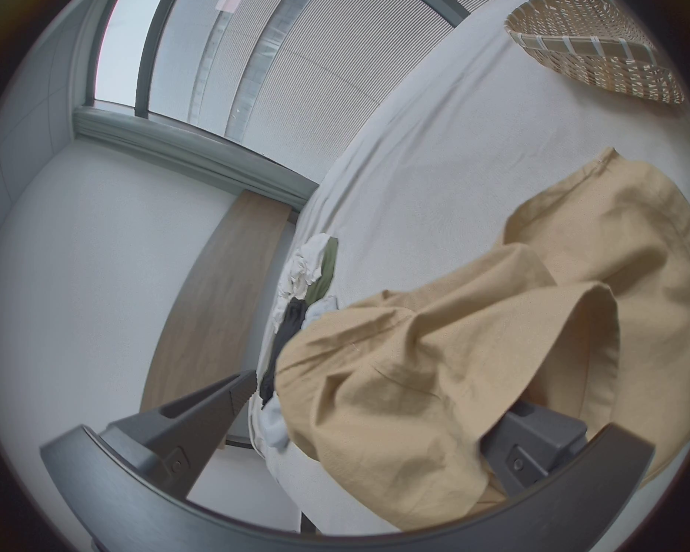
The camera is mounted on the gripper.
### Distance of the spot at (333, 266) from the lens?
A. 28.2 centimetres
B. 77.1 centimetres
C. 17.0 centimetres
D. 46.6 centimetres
D

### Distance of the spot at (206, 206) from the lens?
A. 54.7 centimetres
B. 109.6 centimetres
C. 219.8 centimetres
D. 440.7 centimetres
B

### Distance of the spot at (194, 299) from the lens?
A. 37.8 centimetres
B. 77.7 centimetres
B

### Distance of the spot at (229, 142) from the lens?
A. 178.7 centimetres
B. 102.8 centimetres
B

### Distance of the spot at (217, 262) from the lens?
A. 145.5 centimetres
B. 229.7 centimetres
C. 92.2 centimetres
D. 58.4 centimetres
C

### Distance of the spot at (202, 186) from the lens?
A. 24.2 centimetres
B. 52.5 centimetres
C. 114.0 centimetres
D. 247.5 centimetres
C

